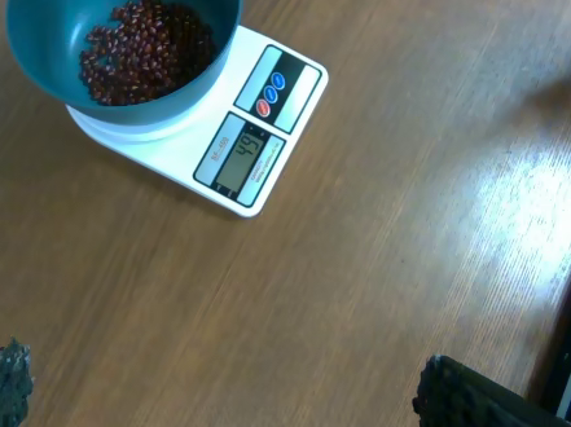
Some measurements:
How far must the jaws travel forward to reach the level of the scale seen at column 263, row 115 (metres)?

0.295m

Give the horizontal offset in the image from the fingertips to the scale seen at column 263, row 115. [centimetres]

2.8cm to the right

